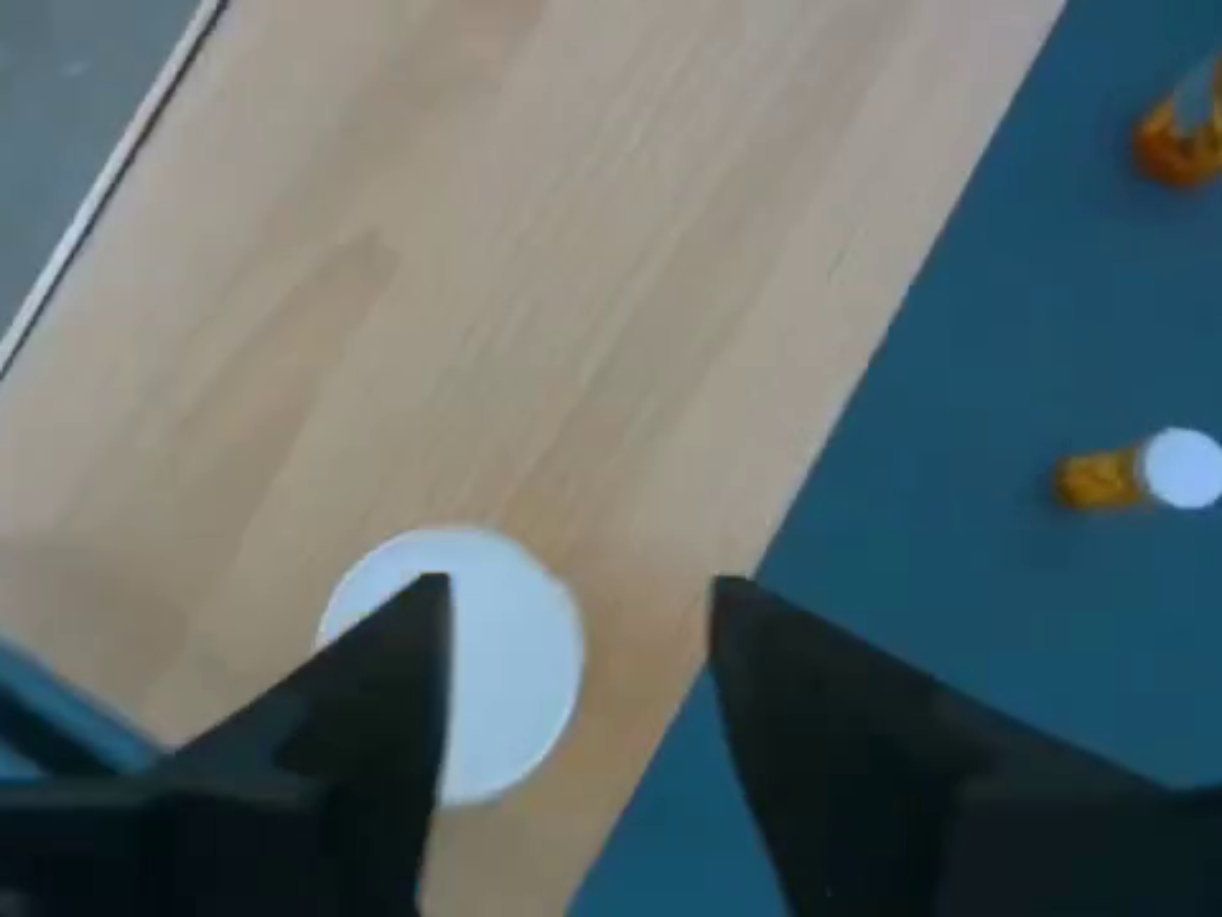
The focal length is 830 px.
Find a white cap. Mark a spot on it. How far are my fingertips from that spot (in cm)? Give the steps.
Where the fingertips would meet: pixel (585, 611), depth: about 11.0 cm
White cap: pixel (1182, 467), depth: about 27.0 cm
Ahead = object depth - fingertip depth = 27.0 - 11.0 = 16.0 cm
Right of the fingertips: about 21.3 cm
Down from the fingertips: about -1.9 cm
Distance = sqrt(ahead^2 + right^2 + down^2) = sqrt(16.0^2 + 21.3^2 + (-1.9)^2) = 26.7 cm
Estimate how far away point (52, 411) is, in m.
0.219
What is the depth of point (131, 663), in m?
0.211
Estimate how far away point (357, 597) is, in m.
0.139
